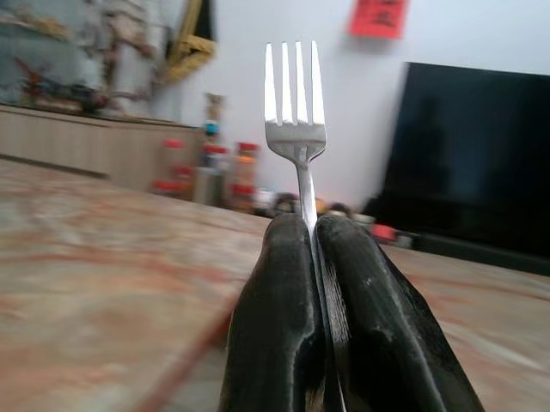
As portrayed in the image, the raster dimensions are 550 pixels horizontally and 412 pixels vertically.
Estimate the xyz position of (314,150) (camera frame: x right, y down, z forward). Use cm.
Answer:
(1.4, -1.8, 12.1)

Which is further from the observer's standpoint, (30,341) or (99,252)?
(99,252)

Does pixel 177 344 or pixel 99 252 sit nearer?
pixel 177 344

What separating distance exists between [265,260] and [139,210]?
2.784 ft

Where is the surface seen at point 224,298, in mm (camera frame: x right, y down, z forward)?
(-67, 127, 461)

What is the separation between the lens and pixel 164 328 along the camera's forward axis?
0.376 metres

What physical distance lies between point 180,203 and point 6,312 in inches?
23.01

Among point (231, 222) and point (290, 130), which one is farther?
point (231, 222)

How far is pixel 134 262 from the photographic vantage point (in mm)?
516

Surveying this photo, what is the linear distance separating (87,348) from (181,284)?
0.533ft

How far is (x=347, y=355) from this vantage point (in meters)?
0.063

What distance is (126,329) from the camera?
1.190ft

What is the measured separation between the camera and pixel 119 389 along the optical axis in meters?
0.285

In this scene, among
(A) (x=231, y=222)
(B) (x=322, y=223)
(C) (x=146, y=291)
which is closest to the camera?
(B) (x=322, y=223)

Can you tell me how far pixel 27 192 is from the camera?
0.852 meters

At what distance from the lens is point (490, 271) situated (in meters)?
0.848

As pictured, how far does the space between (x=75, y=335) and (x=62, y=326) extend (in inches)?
0.77

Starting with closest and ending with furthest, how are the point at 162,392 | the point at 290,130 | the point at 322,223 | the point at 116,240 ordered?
1. the point at 322,223
2. the point at 290,130
3. the point at 162,392
4. the point at 116,240

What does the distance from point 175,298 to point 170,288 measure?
0.026 metres

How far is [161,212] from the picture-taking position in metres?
0.865

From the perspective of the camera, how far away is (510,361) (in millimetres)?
414

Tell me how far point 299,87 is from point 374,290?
4.04 inches

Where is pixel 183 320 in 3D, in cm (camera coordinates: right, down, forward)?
(-10.5, 13.5, 39.7)
